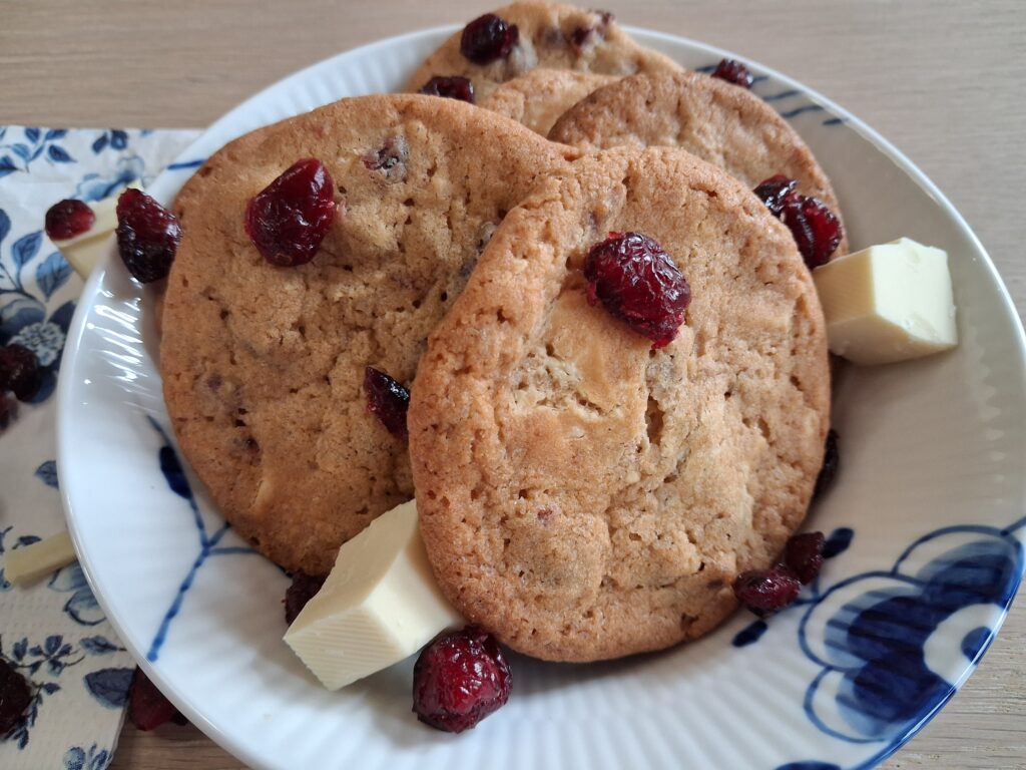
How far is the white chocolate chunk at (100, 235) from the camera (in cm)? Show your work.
Endpoints: (138, 179), (80, 277)
True size ≈ 2.9 cm
Size in pixels = sqrt((138 - 80)^2 + (277 - 179)^2) = 114 px
Focal length ≈ 800 px
Distance from the camera = focal length * true size / size in pixels = 800 * 2.9 / 114 = 20.4 cm
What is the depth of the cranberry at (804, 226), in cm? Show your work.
Endpoints: (774, 175), (833, 257)
True size ≈ 2.3 cm
Size in pixels = sqrt((833 - 774)^2 + (257 - 175)^2) = 101 px
Distance from the camera = focal length * true size / size in pixels = 800 * 2.3 / 101 = 18.2 cm
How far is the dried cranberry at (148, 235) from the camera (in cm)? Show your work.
Endpoints: (145, 192), (145, 284)
True size ≈ 1.9 cm
Size in pixels = 284 - 192 = 92 px
Distance from the camera = focal length * true size / size in pixels = 800 * 1.9 / 92 = 16.5 cm
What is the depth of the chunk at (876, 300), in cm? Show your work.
Endpoints: (823, 313), (952, 285)
True size ≈ 2.8 cm
Size in pixels = sqrt((952 - 823)^2 + (313 - 285)^2) = 132 px
Distance from the camera = focal length * true size / size in pixels = 800 * 2.8 / 132 = 17.0 cm
